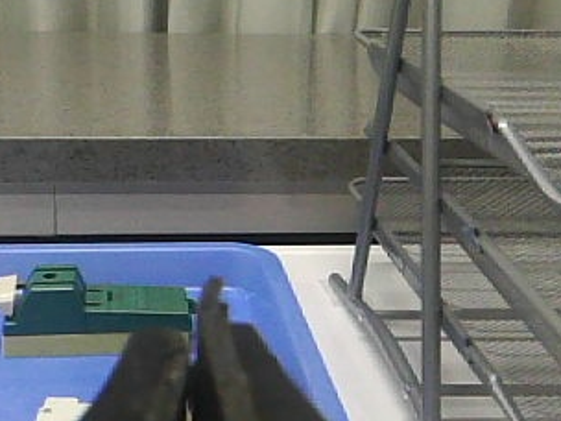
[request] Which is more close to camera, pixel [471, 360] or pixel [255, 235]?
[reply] pixel [471, 360]
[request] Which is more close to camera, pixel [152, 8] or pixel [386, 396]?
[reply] pixel [386, 396]
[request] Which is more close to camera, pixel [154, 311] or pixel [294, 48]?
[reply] pixel [154, 311]
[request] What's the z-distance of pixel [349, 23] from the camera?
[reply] approx. 51.9 inches
